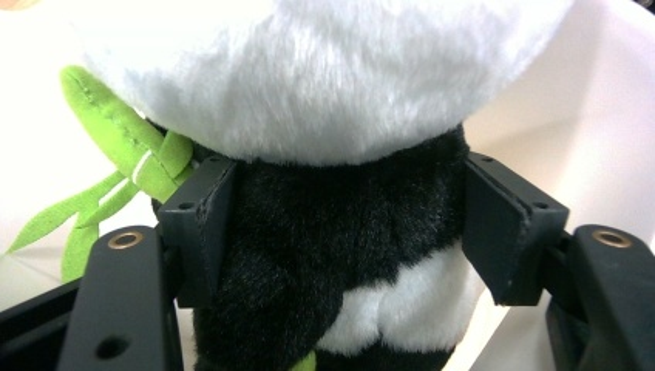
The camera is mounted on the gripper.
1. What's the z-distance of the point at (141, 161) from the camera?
0.101 m
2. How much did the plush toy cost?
The price of the plush toy cannot be determined from the photo.
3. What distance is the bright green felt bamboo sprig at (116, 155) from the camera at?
0.100 m
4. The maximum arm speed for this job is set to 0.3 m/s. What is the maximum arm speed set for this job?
It is 0.3 m/s.
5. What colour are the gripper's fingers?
The gripper's fingers are black.
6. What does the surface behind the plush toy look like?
The surface behind the plush toy is pale, whitish and plain.
